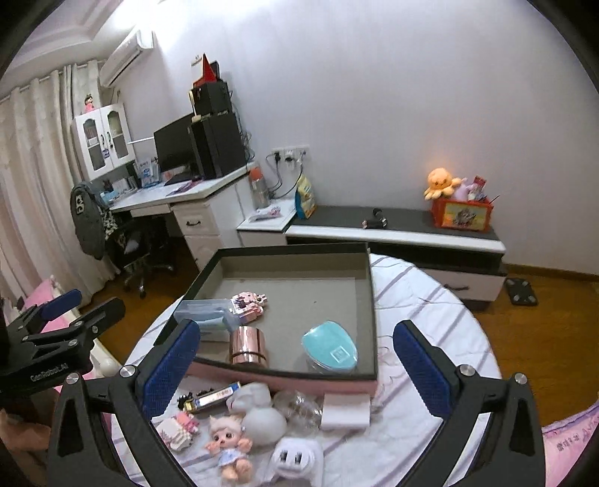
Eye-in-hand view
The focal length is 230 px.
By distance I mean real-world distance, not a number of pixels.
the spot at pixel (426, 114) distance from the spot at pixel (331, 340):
1243 millimeters.
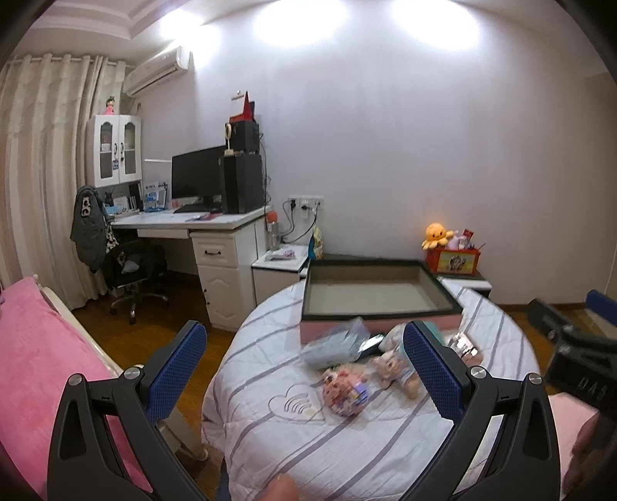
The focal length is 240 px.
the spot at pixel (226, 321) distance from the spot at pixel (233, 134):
1169 millimeters.
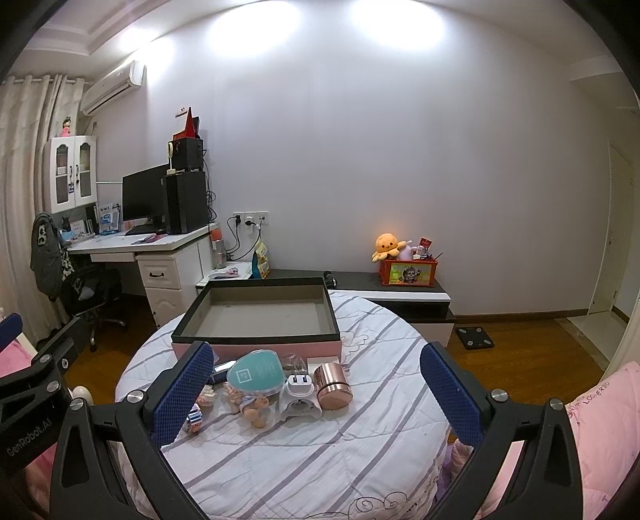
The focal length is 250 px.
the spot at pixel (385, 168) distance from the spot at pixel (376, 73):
669 millimeters.
